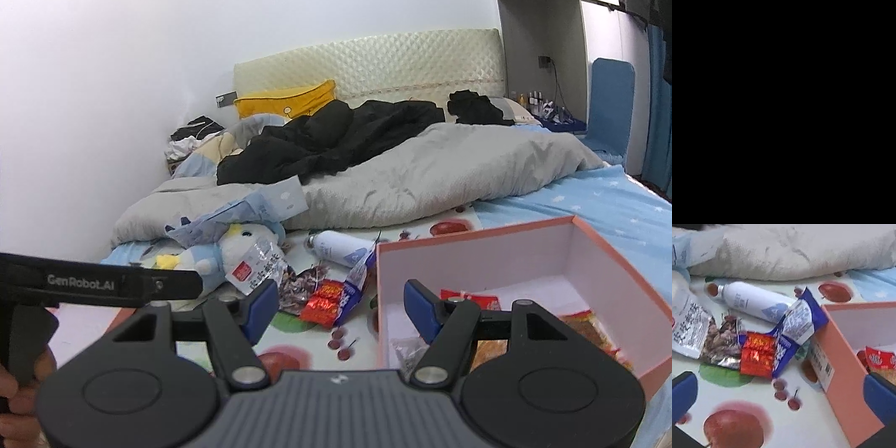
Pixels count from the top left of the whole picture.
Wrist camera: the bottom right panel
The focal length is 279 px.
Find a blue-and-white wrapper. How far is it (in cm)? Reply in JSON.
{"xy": [800, 323], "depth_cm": 44.9}
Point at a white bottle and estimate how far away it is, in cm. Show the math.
Pixel: (752, 300)
Edges: (745, 312), (753, 286)
Span in pixels = sqrt((753 - 745)^2 + (312 - 286)^2) = 27 px
Actual span: about 5.5 cm
Distance from the camera = focal length * actual span / span in pixels = 279 * 5.5 / 27 = 56.8 cm
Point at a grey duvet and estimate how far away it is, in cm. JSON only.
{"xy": [800, 241], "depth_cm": 73.0}
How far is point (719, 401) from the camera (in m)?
0.398
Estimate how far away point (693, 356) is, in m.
0.441
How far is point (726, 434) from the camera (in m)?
0.354
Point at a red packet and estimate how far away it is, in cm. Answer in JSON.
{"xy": [758, 354], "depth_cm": 47.4}
